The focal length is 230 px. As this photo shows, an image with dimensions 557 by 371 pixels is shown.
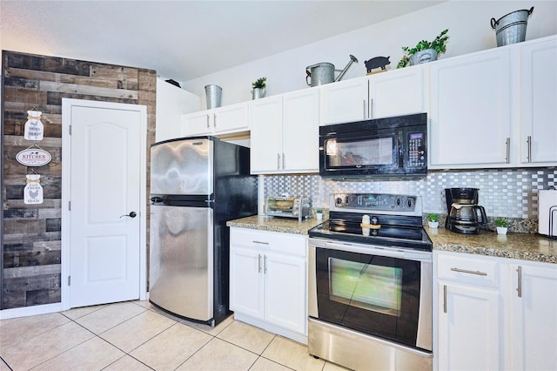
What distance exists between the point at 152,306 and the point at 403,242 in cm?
259

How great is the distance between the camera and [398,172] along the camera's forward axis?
1704 millimetres

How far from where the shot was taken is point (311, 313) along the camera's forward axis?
5.74 ft

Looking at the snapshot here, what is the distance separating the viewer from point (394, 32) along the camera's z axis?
7.09 ft

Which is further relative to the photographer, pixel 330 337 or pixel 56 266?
pixel 56 266

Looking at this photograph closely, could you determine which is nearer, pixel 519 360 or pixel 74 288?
pixel 519 360

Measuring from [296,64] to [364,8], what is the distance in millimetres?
839

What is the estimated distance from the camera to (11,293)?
2.33 metres

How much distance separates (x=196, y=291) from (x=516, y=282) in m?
2.26

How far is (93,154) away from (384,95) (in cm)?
299

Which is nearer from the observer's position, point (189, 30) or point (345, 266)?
point (345, 266)

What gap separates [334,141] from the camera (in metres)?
1.94

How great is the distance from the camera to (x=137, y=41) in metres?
2.44

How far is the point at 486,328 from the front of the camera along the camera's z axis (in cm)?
129

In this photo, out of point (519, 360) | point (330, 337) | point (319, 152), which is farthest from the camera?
point (319, 152)

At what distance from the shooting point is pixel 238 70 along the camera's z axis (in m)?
3.01

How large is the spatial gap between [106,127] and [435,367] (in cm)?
358

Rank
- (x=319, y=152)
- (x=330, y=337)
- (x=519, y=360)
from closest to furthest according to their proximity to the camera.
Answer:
(x=519, y=360) < (x=330, y=337) < (x=319, y=152)

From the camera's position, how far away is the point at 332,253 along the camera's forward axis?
5.46 ft

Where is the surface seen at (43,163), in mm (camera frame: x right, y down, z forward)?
(-2444, -231, 2396)

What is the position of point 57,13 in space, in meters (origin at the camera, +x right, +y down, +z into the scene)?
(-1.95, -1.52, 2.04)

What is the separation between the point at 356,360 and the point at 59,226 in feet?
10.1

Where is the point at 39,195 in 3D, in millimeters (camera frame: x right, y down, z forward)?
(-2481, 104, 2389)
